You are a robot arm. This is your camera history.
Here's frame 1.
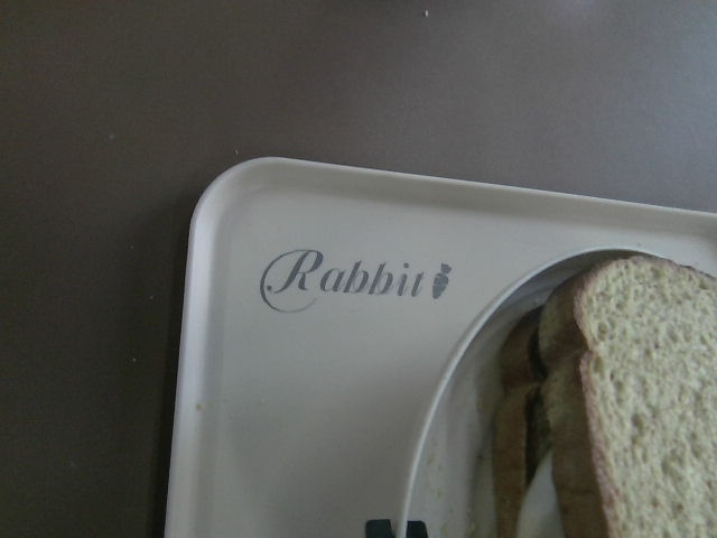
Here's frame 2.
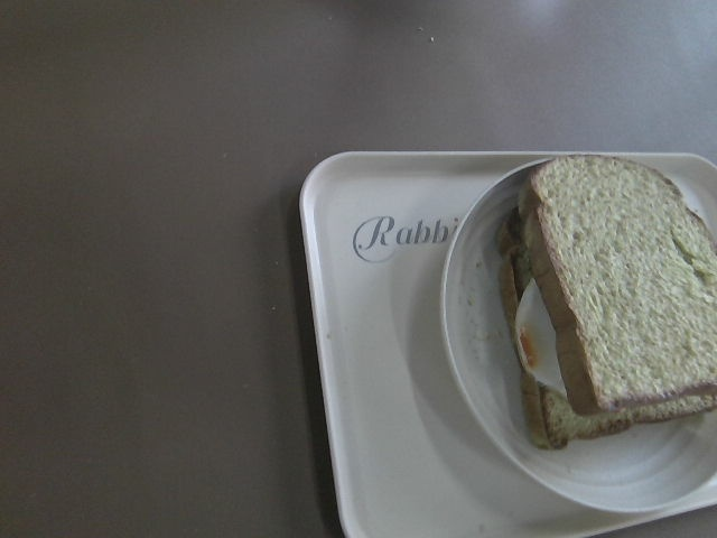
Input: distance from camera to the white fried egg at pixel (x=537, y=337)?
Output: Roughly 11.6 inches.
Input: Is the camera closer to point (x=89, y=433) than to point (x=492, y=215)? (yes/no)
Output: Yes.
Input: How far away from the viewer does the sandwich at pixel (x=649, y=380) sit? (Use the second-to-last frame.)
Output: Approximately 6.5 inches.
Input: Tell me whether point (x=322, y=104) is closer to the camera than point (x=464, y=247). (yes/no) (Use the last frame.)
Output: No.
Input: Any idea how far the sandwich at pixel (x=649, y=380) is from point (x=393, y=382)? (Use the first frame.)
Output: Straight line: 4.3 inches.
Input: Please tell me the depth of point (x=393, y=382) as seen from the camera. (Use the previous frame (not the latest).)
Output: Roughly 9.5 inches from the viewpoint.
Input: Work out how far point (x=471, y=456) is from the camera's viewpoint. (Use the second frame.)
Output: Point (x=471, y=456) sits about 11.7 inches away.
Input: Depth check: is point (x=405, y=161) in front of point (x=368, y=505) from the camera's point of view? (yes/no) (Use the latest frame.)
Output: No.
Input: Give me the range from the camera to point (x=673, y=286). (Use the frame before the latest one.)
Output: Around 7.2 inches.
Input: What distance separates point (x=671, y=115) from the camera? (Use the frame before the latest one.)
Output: The camera is 12.5 inches from point (x=671, y=115).
